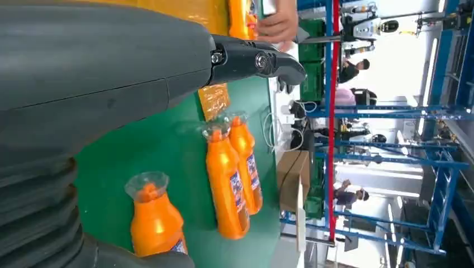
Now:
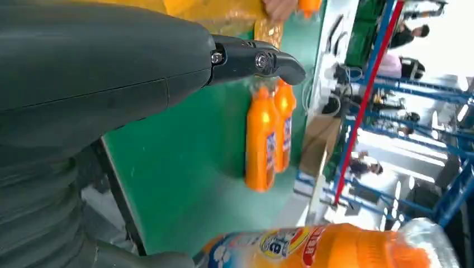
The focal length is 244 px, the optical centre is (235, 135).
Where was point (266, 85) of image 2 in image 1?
[219, 128]
